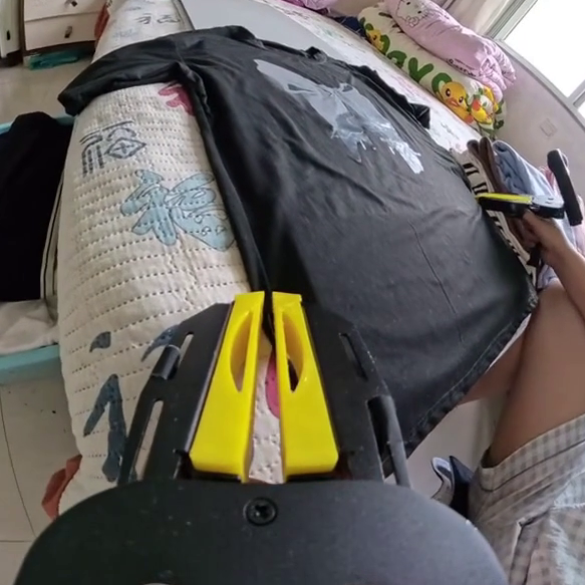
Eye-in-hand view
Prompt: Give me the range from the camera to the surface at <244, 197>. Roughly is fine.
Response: ~19 centimeters.

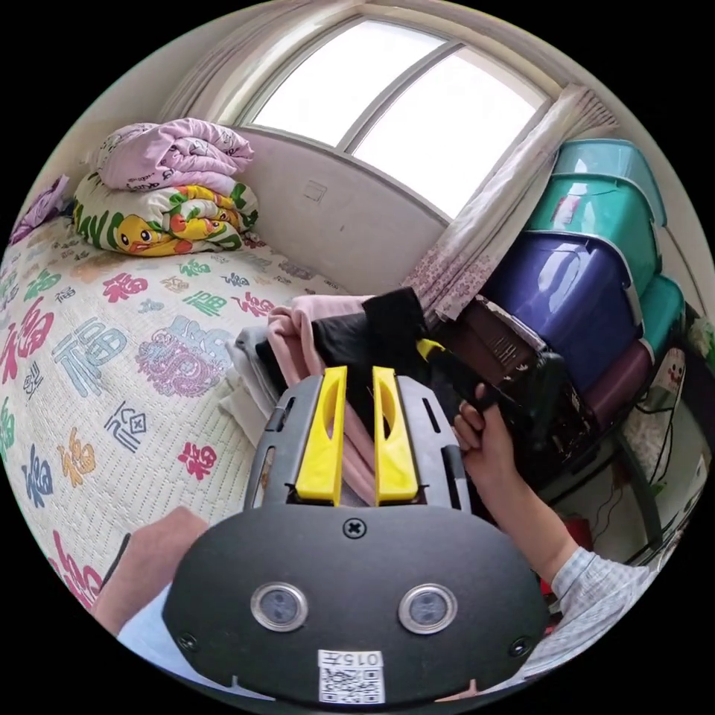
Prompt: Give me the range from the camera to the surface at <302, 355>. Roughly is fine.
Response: ~23 centimeters.

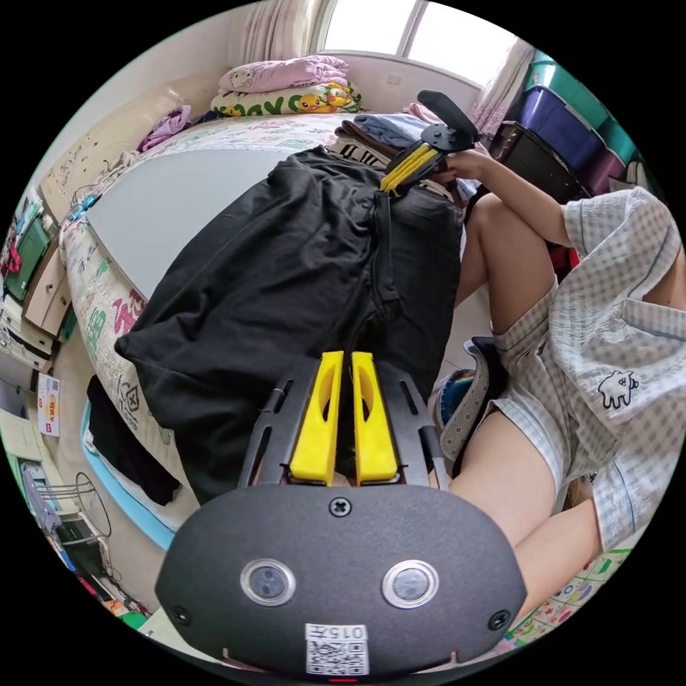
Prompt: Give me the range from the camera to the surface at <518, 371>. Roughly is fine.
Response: ~32 centimeters.

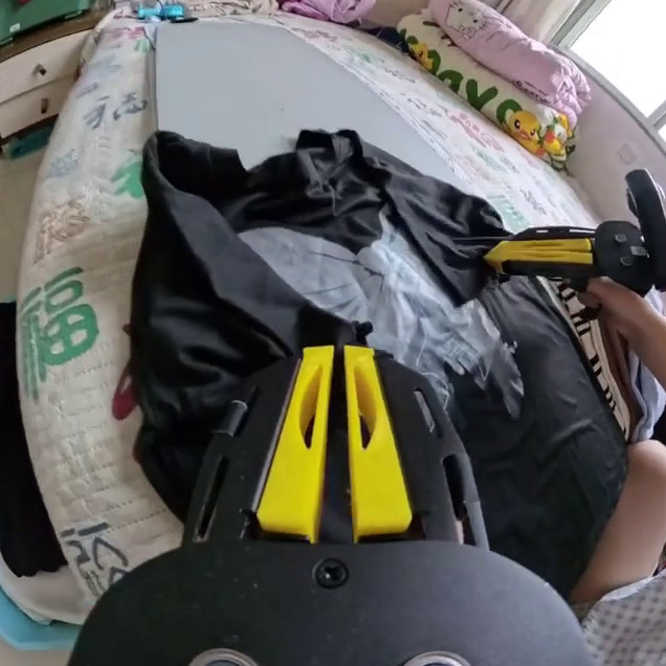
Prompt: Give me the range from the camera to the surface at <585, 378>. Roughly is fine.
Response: ~31 centimeters.

